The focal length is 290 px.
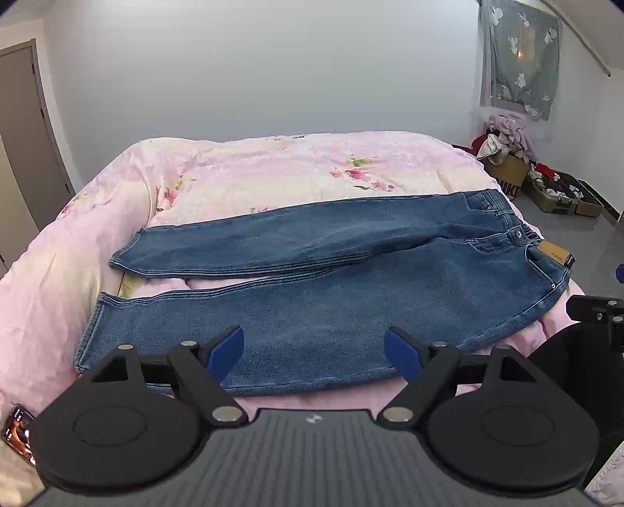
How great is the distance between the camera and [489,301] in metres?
0.40

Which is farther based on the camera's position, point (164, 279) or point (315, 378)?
point (164, 279)

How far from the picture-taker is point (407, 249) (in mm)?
486

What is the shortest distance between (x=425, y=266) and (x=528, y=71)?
238.4 cm

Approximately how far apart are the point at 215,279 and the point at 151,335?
153mm

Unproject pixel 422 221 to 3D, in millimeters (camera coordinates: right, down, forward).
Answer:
(230, -83, 584)

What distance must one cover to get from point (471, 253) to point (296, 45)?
1.79m

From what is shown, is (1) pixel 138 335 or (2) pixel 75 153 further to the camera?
(2) pixel 75 153

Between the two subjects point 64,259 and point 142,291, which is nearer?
point 64,259

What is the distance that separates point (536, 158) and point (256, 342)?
7.447 feet

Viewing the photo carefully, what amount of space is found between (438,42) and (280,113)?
1.27 meters

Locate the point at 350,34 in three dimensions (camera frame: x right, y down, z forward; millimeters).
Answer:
(236, -1486, 1480)

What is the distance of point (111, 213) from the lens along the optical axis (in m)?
0.51

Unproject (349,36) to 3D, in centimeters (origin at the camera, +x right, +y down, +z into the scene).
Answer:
(22.8, -147.6, 149.0)

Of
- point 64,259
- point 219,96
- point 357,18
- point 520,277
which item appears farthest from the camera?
point 219,96

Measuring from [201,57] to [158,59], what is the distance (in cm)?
33.8

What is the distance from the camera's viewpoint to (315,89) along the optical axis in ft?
5.69

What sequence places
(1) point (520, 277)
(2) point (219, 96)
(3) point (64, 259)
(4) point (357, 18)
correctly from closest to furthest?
(3) point (64, 259) → (1) point (520, 277) → (4) point (357, 18) → (2) point (219, 96)

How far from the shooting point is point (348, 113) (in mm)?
1853

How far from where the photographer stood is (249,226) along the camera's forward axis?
0.59m

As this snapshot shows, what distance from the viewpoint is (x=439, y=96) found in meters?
1.76

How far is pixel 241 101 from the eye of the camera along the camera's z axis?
1753 millimetres

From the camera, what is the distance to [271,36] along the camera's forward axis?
1468mm
